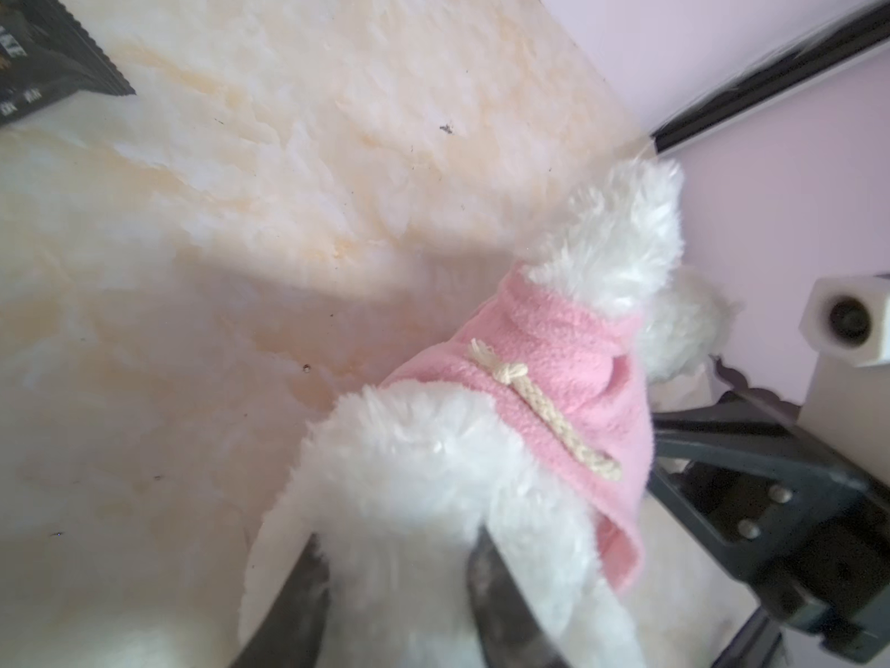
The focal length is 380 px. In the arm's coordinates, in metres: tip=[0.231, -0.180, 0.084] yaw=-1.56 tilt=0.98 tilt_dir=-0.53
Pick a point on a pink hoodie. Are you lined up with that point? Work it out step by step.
Pink hoodie: pixel (574, 350)
Going straight down, the gripper lands at: (277, 504)
Offset right in the picture ≈ 0.056 m
Offset up in the picture ≈ 0.047 m
Picture right, in the arm's axes = (cos(yaw), sin(yaw)) = (cos(-1.56), sin(-1.56)) = (0.011, -1.000)
Picture up, in the arm's axes = (-sin(yaw), cos(yaw)) = (1.000, 0.011)
Move = offset right * picture right + offset up * picture up = 0.056 * (0.011, -1.000) + 0.047 * (1.000, 0.011) = (0.048, -0.055) m
Target = tip + move = (0.231, -0.180) + (0.048, -0.055) = (0.279, -0.235) m
Distance to move = sqrt(0.048^2 + (-0.055)^2) = 0.073 m
Lined up (within 0.02 m)? 0.073 >= 0.02, so no
